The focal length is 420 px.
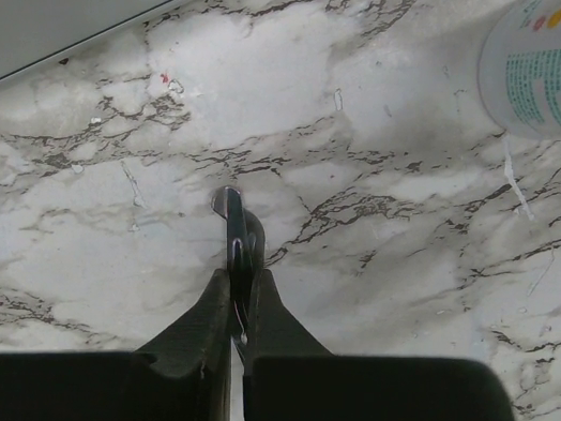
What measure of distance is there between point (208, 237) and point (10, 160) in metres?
0.072

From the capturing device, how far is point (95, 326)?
15.5 centimetres

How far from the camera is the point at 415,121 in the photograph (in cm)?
14.1

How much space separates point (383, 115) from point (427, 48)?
24mm

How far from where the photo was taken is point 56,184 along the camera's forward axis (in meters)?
0.141

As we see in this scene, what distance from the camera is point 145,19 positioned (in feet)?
0.420

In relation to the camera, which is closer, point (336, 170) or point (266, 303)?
point (266, 303)

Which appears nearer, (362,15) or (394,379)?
(394,379)

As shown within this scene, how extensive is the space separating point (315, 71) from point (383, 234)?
60mm

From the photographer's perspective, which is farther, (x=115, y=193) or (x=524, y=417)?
(x=524, y=417)

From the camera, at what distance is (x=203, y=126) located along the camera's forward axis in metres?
0.139

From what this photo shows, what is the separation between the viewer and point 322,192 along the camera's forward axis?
5.74 inches

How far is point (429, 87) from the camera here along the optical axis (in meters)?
0.138

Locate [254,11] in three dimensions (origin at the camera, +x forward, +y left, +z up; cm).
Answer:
(13.0, 0.8, 6.1)

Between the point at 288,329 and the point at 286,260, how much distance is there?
0.201 feet

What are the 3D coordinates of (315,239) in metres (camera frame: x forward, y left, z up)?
(0.150, -0.012, -0.010)

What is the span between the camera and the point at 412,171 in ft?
0.476

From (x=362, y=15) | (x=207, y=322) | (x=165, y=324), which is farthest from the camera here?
(x=165, y=324)

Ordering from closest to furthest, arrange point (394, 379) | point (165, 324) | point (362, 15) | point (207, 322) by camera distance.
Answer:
point (394, 379), point (207, 322), point (362, 15), point (165, 324)

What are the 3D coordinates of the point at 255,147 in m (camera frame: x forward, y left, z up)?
(0.141, 0.008, 0.021)

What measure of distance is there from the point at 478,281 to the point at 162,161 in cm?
12.2

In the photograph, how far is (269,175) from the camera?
0.143 m

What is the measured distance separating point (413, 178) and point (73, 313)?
13.4cm
